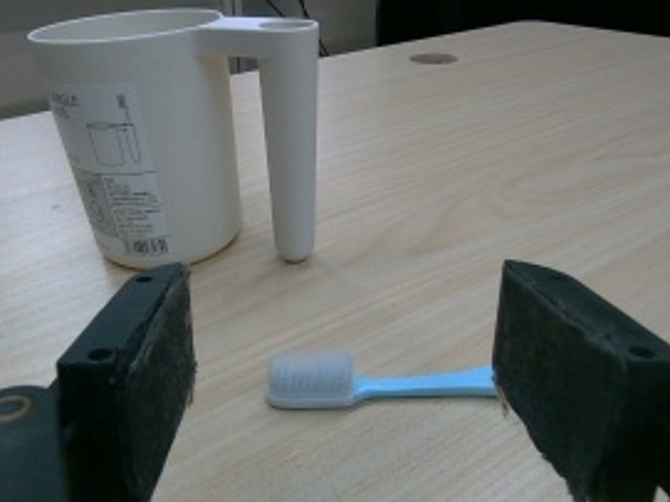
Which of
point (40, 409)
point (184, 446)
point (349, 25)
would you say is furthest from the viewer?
point (349, 25)

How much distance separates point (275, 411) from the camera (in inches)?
6.37

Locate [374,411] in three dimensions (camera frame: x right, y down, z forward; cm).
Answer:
(1.2, 4.9, 16.3)

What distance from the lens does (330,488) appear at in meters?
0.14

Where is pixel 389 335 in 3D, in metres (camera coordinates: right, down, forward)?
(0.019, 0.030, 0.193)

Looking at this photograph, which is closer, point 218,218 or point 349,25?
point 218,218

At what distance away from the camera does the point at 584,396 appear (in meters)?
0.07

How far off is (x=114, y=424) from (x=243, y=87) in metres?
0.45

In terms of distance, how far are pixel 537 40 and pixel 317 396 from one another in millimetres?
589

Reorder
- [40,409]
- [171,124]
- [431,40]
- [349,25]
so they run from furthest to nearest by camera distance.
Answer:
[349,25]
[431,40]
[171,124]
[40,409]

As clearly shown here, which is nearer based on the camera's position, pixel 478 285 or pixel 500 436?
pixel 500 436

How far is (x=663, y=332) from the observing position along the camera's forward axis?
19.6cm

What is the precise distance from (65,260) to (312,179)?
119 millimetres

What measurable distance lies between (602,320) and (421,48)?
58.5 cm

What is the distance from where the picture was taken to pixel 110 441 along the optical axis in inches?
2.64

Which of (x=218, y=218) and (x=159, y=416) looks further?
(x=218, y=218)

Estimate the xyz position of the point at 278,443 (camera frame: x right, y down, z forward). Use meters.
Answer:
(-0.016, 0.055, 0.152)

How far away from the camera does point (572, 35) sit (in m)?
0.64

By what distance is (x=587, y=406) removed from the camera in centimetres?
7.4

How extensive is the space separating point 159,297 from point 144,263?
14.9 centimetres

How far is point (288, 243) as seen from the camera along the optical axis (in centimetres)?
22.6

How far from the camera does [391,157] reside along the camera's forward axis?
33.6 cm

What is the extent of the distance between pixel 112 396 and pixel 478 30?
713mm
